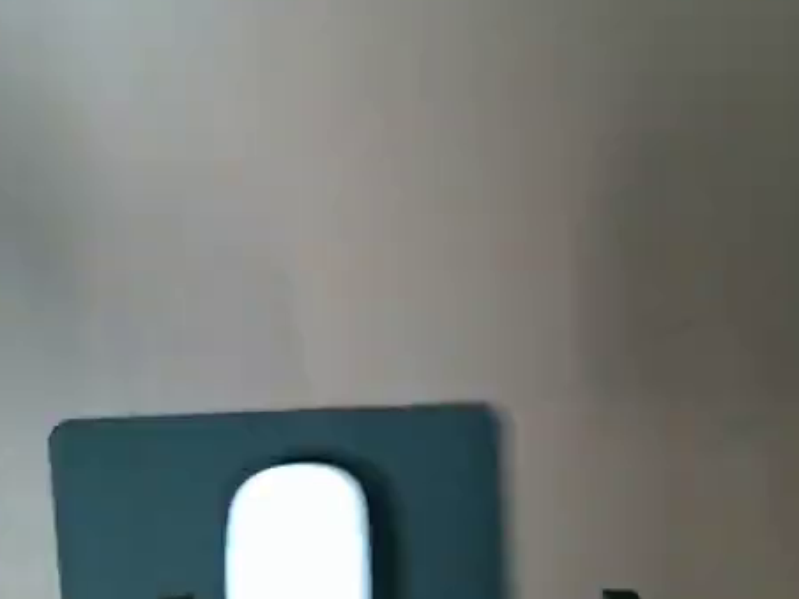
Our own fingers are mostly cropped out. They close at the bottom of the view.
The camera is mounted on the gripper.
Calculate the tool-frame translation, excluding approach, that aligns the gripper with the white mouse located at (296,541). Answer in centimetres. left 5.5 centimetres / down 4.0 centimetres
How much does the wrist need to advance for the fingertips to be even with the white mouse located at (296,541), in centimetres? approximately 13.3 centimetres
